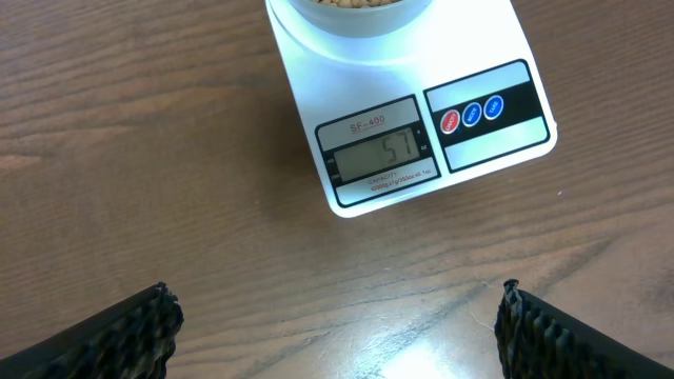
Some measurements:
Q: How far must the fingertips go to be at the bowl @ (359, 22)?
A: Approx. 142 mm.
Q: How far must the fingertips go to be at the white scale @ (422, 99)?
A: Approx. 161 mm.
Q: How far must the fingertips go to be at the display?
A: Approx. 138 mm.
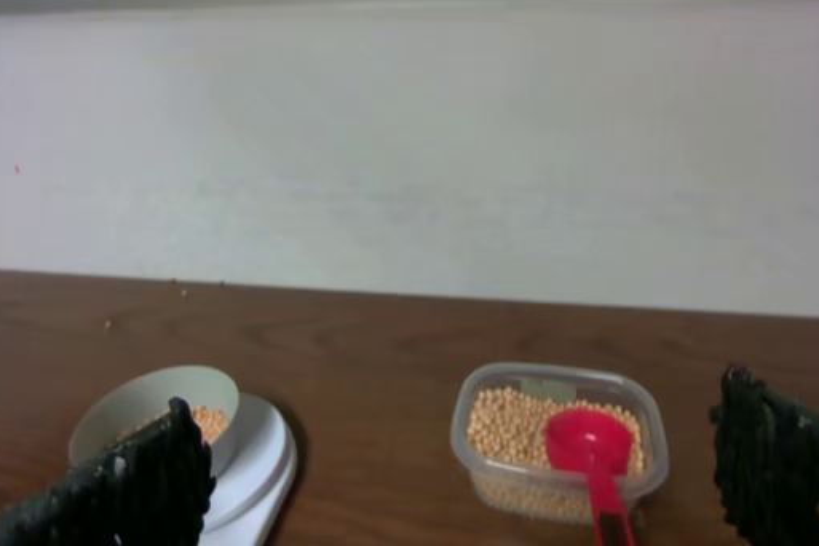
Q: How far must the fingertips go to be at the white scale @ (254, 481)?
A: Approx. 367 mm.
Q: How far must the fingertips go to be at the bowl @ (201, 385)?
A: Approx. 423 mm.
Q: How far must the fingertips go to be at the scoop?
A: Approx. 357 mm.
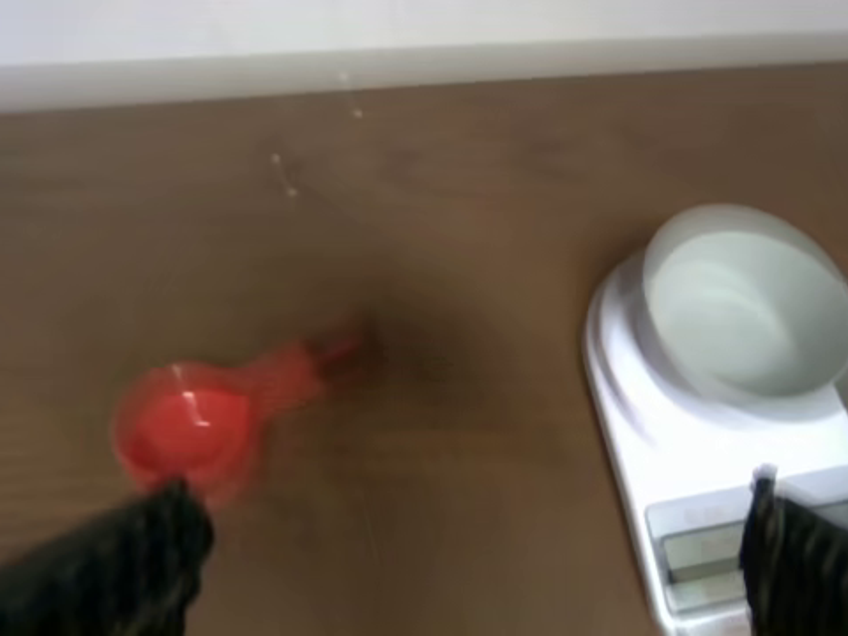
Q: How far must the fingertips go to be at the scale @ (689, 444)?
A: Approx. 249 mm.
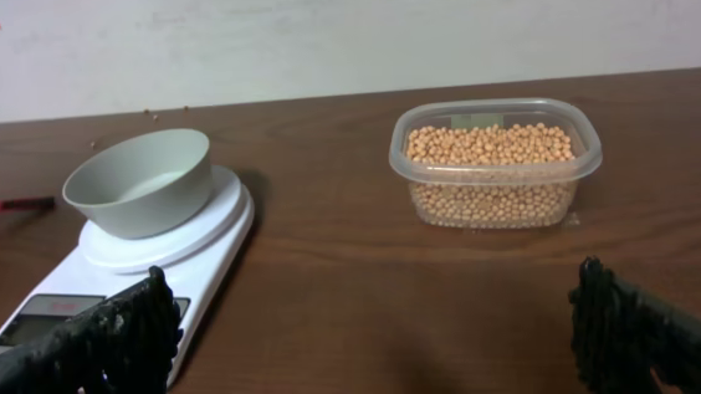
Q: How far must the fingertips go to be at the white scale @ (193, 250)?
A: Approx. 268 mm.
